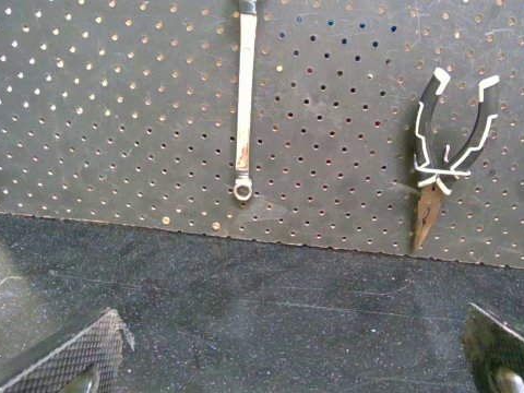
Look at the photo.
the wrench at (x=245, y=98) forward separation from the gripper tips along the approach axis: 24.3 centimeters
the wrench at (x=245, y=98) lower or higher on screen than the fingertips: higher
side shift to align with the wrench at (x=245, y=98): 5.0 centimeters to the left
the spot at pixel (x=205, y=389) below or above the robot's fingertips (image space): below
